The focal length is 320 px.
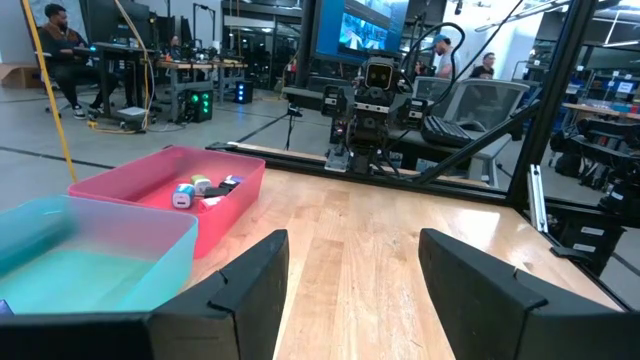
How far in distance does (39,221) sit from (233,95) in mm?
5541

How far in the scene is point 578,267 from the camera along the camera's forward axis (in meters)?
0.516

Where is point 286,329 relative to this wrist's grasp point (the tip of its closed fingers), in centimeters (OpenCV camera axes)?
(-4.6, 12.8, 21.7)

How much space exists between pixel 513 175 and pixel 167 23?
14.440 feet

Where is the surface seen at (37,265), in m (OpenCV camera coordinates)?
(-0.324, 0.093, 0.365)

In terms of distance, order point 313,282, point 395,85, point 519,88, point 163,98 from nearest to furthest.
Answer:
point 313,282, point 395,85, point 519,88, point 163,98

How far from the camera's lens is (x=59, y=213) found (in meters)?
0.394

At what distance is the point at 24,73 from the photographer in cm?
465.4

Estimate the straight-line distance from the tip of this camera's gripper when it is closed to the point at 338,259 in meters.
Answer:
0.358

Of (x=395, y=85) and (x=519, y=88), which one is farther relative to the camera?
(x=519, y=88)

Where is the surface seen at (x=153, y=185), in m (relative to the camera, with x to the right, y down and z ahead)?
(-0.304, 0.002, 0.580)

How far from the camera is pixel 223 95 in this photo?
5382 millimetres

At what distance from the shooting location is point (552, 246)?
1.859ft

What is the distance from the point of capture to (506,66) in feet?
14.809

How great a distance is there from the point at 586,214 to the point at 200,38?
16.025ft

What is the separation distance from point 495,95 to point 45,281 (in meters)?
1.936

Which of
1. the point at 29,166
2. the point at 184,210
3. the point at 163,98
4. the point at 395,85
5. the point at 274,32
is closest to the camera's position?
the point at 184,210

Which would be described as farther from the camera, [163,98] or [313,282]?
[163,98]

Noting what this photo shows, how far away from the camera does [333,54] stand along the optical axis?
1173 mm

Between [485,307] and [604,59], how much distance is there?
5.667 metres

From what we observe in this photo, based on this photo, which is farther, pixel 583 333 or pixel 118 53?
pixel 118 53

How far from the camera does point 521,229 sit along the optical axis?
2.065 ft

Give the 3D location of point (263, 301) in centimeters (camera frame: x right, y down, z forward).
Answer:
(-1.4, 2.8, 7.7)

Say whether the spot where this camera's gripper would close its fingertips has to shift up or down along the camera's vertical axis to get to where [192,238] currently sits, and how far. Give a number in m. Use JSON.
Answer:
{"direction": "down", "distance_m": 0.043}

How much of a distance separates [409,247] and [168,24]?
443.1 cm

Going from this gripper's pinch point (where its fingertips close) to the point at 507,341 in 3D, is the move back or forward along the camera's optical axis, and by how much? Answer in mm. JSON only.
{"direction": "back", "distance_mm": 46}

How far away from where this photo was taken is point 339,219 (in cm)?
57.3
